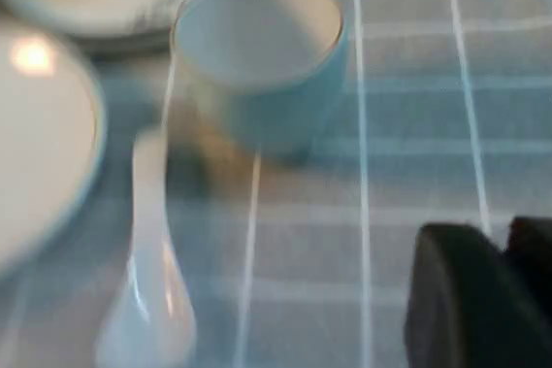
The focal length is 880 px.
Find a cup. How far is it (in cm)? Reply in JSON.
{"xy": [262, 29], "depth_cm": 40.1}
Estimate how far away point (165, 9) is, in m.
0.501
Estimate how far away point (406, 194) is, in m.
0.386
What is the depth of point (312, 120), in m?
0.369
